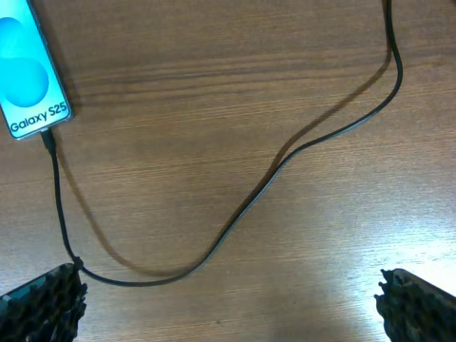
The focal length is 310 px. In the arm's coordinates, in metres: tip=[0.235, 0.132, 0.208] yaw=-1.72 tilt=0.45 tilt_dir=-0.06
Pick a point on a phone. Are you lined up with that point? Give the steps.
Phone: pixel (1, 19)
Where the gripper would land: (240, 208)
Offset right in the image: about -0.249 m
Offset up in the image: about 0.194 m
Image right, in the arm's axes = (cos(yaw), sin(yaw)) = (cos(-1.72), sin(-1.72)) = (-0.149, -0.989)
Image up, in the arm's axes = (-sin(yaw), cos(yaw)) = (0.989, -0.149)
Move = offset right * image right + offset up * image up = -0.249 * (-0.149, -0.989) + 0.194 * (0.989, -0.149) = (0.229, 0.217) m
Goal = tip + move = (0.235, 0.132) + (0.229, 0.217) = (0.464, 0.349) m
Length of the move = sqrt(0.229^2 + 0.217^2) = 0.315 m
Lined up (within 0.02 m)? 0.315 >= 0.02, so no
